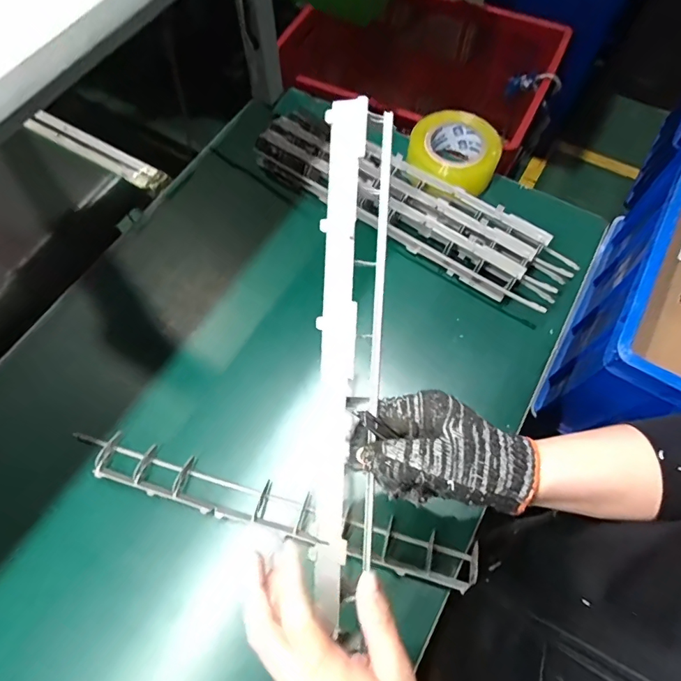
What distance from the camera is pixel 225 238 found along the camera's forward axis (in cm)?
64.1

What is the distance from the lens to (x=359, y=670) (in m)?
0.248

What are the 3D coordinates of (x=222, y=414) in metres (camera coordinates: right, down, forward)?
(-0.141, 0.088, 0.537)

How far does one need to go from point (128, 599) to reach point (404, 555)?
0.954 ft

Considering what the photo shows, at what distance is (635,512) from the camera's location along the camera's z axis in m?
0.313

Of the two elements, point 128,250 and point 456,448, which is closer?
point 456,448

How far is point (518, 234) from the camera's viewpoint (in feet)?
1.905

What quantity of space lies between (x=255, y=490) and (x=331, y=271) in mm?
324

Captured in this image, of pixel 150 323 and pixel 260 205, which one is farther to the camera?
pixel 260 205

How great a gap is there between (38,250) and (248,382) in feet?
1.214

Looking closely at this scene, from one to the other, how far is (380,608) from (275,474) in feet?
0.876

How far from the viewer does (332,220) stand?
10.80 inches

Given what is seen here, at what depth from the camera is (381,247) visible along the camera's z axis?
29.0 centimetres

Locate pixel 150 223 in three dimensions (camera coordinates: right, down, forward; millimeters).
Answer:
(-270, -166, 638)

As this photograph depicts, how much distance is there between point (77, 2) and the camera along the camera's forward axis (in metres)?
0.480

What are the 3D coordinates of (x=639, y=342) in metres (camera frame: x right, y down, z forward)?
(0.635, 0.004, 0.953)

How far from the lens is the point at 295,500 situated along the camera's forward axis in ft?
1.658

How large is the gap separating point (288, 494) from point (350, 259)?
1.090 ft

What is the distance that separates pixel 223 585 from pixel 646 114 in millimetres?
2624

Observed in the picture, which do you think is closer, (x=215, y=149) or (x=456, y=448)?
(x=456, y=448)

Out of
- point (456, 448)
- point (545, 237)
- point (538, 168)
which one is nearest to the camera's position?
point (456, 448)

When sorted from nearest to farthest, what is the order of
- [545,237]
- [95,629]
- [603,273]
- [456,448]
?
[456,448] < [95,629] < [545,237] < [603,273]

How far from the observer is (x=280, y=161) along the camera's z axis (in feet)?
2.177
